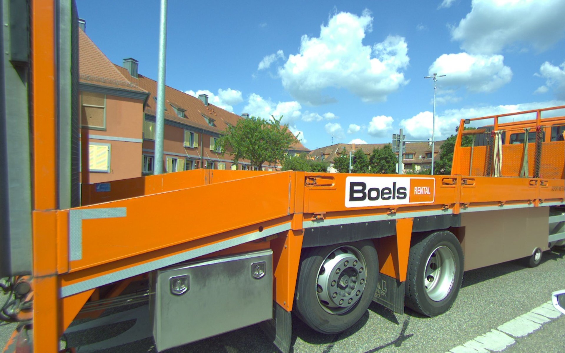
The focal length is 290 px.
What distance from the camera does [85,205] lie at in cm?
353

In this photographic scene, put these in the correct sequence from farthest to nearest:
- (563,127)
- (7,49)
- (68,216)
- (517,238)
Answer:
(563,127)
(517,238)
(68,216)
(7,49)

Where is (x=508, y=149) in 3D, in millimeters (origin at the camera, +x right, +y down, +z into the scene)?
(5193, -641, 6733)

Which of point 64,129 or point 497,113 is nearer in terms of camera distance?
point 64,129

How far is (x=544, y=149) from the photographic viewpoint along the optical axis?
20.2 feet

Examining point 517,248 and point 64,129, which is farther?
point 517,248

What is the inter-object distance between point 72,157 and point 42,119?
2.24m

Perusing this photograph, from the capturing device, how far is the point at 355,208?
250 centimetres

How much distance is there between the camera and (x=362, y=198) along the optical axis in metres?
2.50

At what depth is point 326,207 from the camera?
2321 mm

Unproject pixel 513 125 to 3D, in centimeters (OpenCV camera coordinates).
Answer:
(568, -128, 719)

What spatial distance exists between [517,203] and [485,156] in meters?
3.25

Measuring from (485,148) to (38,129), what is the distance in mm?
8462

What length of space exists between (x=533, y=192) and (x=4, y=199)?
229 inches

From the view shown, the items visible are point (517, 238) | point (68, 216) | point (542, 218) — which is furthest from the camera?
point (542, 218)

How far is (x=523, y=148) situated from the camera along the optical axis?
6325 millimetres

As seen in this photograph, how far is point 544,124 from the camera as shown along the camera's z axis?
7464 mm

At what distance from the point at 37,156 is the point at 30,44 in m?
0.49

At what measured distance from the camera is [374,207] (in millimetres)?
2640

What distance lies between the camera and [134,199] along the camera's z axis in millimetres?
3761

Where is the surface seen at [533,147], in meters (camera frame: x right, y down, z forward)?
(5.30, -0.64, 6.16)

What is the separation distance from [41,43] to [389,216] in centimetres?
280

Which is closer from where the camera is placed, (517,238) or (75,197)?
(75,197)
